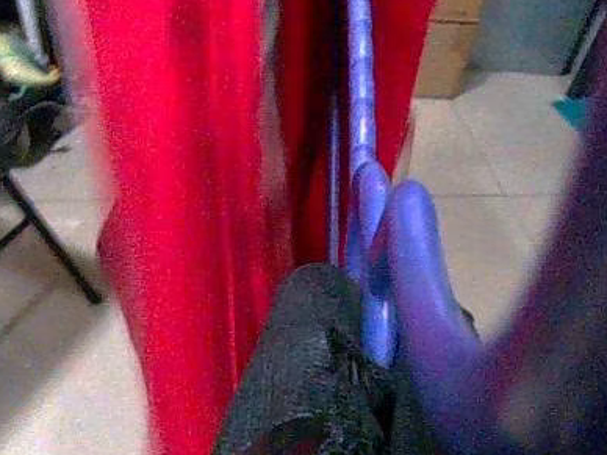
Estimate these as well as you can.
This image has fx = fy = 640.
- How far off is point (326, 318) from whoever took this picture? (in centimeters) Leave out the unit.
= 7.5
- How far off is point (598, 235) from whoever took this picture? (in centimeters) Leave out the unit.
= 6.3
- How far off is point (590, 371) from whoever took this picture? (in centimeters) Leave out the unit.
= 6.5
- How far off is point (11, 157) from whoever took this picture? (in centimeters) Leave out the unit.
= 78.5
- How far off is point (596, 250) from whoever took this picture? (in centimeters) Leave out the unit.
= 6.3
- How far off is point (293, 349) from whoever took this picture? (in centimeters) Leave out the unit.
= 7.0
